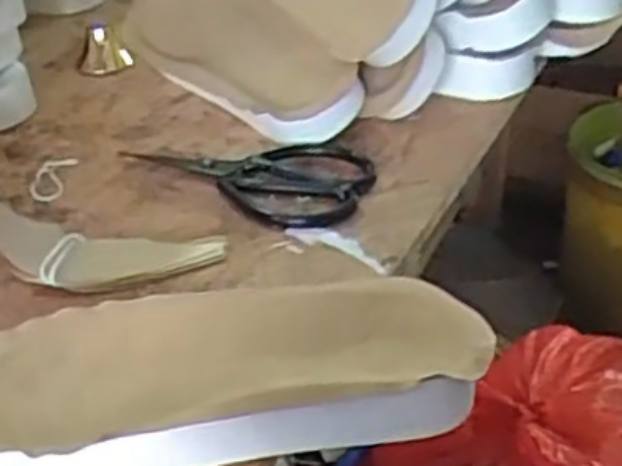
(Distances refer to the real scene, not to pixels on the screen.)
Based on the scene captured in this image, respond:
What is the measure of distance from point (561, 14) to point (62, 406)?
483 mm

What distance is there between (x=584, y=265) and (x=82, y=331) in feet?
4.374

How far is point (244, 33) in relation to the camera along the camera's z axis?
0.705 meters

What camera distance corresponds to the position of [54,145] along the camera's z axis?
68.3cm

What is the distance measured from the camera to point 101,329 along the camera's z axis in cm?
46.5

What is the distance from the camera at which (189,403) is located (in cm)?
41.7

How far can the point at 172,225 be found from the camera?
0.597 metres

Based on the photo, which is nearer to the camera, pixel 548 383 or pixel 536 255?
pixel 548 383

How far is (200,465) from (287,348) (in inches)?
2.81

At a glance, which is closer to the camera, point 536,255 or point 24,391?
point 24,391

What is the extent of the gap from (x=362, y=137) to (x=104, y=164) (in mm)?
179

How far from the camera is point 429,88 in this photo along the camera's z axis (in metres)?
0.692

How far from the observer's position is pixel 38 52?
2.666ft

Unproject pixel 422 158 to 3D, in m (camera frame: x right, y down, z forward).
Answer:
(0.071, -0.048, 0.653)

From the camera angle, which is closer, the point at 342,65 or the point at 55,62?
the point at 342,65

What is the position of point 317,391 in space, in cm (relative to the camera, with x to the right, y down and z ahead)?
(0.2, 6.8, 41.5)

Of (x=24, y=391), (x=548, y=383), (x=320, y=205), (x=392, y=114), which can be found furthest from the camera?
(x=548, y=383)

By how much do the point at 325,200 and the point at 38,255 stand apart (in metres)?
0.180

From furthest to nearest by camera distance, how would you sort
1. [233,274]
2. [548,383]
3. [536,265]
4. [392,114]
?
[536,265], [548,383], [392,114], [233,274]

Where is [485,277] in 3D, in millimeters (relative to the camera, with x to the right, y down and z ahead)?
(285, 76, 1658)

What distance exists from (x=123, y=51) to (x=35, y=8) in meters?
0.168

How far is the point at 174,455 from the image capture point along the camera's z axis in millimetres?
409

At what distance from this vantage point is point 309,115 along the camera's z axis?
0.646 metres
